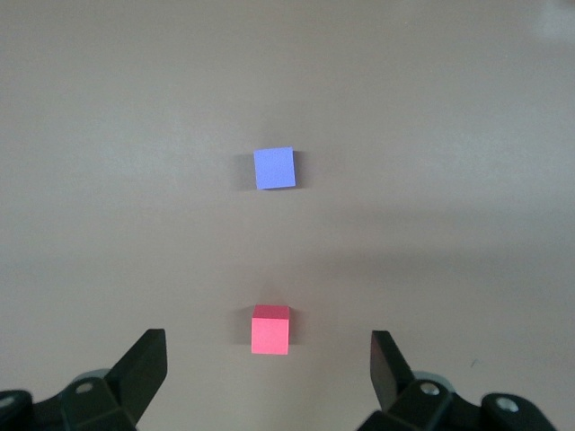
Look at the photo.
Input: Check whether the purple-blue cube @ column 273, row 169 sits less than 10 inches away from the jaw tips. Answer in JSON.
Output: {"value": false}
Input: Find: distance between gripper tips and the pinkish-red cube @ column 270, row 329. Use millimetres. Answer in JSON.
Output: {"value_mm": 423}
